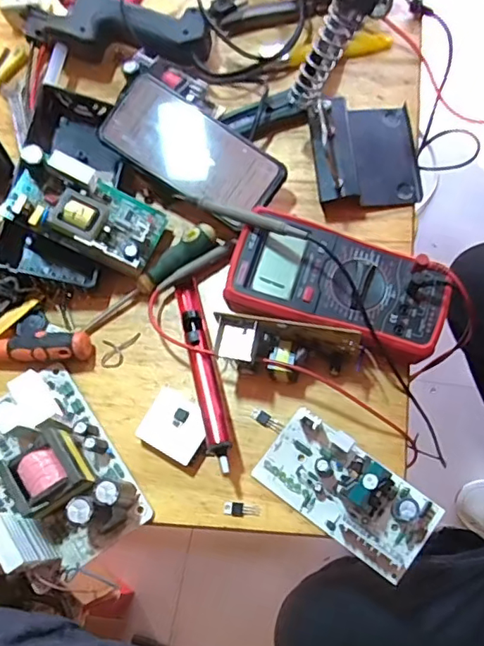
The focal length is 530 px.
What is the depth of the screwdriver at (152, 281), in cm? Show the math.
Opposite edges: (82, 331), (215, 234)
Actual size across the view ~ 15.0 cm
Size in pixels = sqrt((215 - 82)**2 + (331 - 234)**2) = 165 px
Distance = focal length * actual size / size in pixels = 530 * 15.0 / 165 = 48.2 cm
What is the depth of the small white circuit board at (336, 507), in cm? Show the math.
Opposite edges: (275, 438), (421, 549)
Actual size across the view ~ 14.7 cm
Size in pixels = sqrt((421 - 275)**2 + (549 - 438)**2) = 183 px
Distance = focal length * actual size / size in pixels = 530 * 14.7 / 183 = 42.6 cm
